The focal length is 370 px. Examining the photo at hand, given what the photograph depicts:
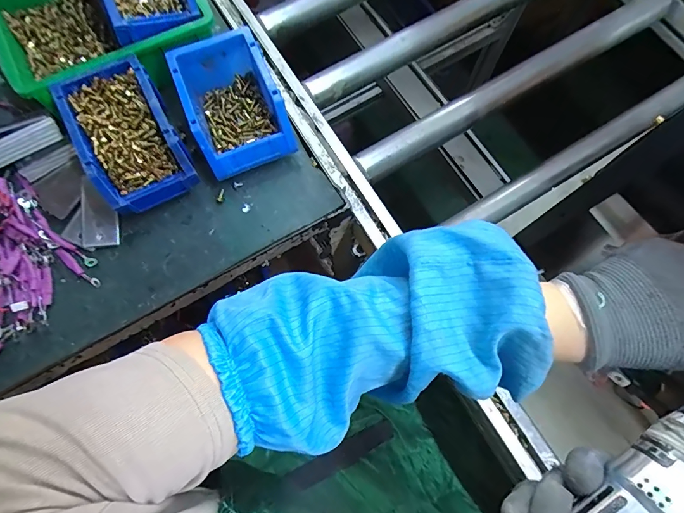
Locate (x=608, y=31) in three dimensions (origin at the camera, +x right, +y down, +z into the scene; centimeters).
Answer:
(41.9, -35.3, 57.7)

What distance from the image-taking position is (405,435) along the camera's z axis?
0.533 meters

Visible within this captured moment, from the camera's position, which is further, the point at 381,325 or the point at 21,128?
the point at 21,128

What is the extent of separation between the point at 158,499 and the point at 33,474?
62 millimetres

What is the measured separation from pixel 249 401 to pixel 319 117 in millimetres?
426

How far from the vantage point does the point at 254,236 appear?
17.79 inches

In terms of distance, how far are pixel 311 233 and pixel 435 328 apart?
10.52 inches

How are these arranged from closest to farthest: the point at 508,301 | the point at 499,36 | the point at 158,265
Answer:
the point at 508,301 < the point at 158,265 < the point at 499,36

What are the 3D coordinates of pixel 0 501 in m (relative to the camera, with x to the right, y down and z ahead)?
(-0.130, 0.093, 0.140)

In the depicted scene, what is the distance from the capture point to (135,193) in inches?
16.55

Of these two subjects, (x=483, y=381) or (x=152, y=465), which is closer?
(x=152, y=465)

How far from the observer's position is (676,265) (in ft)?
0.737

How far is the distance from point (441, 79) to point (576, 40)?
2.767 ft

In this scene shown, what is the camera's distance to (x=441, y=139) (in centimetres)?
55.4

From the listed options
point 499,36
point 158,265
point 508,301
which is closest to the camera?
point 508,301

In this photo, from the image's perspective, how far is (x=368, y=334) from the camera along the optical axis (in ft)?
0.768

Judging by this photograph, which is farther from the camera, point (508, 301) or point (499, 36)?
point (499, 36)

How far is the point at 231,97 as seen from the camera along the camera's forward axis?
0.497 metres

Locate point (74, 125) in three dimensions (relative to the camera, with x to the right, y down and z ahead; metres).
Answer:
(-0.298, -0.146, 0.410)

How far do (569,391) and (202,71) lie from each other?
592mm

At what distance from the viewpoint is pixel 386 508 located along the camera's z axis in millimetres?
430

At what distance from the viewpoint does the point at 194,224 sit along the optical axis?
1.470ft

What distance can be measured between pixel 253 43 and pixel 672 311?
1.583 feet
